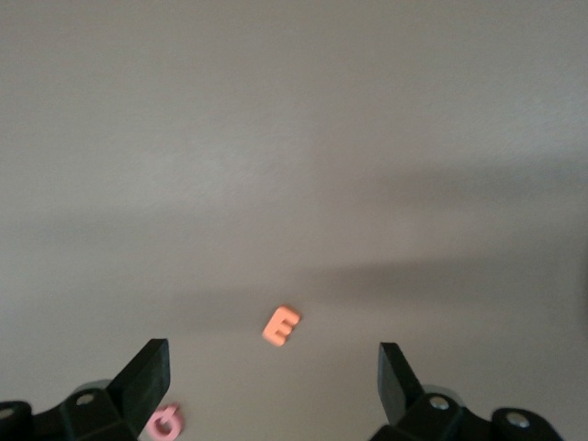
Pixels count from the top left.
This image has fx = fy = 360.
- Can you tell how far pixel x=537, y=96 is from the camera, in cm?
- ~26.1 centimeters.
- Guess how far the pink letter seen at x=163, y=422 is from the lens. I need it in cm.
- ~33.4 centimeters.
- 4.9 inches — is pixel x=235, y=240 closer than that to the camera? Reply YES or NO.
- NO.
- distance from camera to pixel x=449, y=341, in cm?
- ~29.5 centimeters.
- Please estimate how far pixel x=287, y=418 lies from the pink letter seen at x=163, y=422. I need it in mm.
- ~117 millimeters.
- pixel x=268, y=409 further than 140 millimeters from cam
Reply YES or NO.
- YES.
